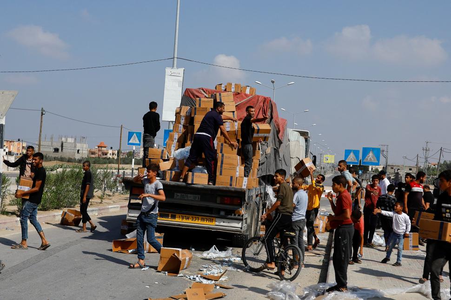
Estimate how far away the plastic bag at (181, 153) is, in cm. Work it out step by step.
Edge pixels: (172, 156), (189, 151)
Physical span ≈ 38.5 cm
Span in pixels = sqrt((189 - 172)^2 + (156 - 151)^2) = 18 px
Focal length ≈ 480 px
Depth = focal length * physical span / span in pixels = 480 * 38.5 / 18 = 1026.7 cm
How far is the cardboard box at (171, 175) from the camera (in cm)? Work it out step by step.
Edge pixels: (163, 175), (180, 176)
Physical span ≈ 34.5 cm
Span in pixels = sqrt((180 - 163)^2 + (176 - 175)^2) = 17 px
Depth = focal length * physical span / span in pixels = 480 * 34.5 / 17 = 974.1 cm
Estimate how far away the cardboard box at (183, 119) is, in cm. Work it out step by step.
Edge pixels: (175, 118), (190, 121)
Physical span ≈ 35.6 cm
Span in pixels = sqrt((190 - 175)^2 + (121 - 118)^2) = 15 px
Depth = focal length * physical span / span in pixels = 480 * 35.6 / 15 = 1139.2 cm
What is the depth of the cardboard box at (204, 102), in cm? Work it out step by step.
Edge pixels: (195, 102), (213, 103)
Physical span ≈ 40.1 cm
Span in pixels = sqrt((213 - 195)^2 + (103 - 102)^2) = 18 px
Depth = focal length * physical span / span in pixels = 480 * 40.1 / 18 = 1069.3 cm
